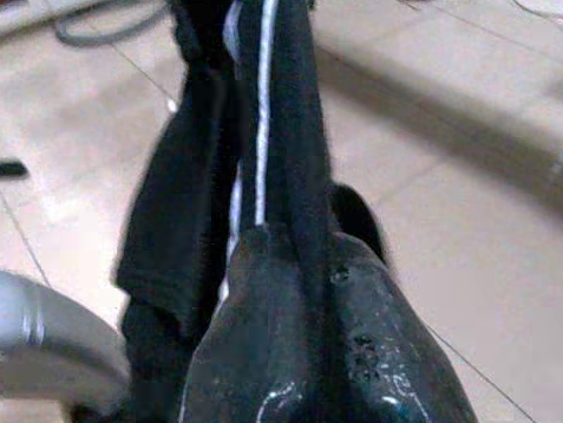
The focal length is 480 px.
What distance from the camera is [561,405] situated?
0.816 metres

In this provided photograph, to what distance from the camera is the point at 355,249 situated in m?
0.077

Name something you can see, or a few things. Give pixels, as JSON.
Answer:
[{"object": "striped cloth", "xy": [268, 106]}]

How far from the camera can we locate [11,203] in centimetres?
118.0

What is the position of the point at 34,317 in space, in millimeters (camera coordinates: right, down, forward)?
(-210, 89, 397)

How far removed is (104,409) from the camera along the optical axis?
481mm

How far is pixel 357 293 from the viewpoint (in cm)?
6.8

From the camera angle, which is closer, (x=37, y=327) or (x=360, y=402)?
(x=360, y=402)

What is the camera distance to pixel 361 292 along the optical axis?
0.068m

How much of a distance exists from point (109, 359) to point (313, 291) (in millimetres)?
463

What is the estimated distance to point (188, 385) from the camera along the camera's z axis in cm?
6.1

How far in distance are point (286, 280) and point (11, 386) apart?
415 mm

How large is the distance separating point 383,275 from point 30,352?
398 mm

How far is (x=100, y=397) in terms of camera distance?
0.468 meters

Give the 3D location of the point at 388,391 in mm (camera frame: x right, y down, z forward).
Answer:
(13, 21, 57)

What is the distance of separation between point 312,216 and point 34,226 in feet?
3.963
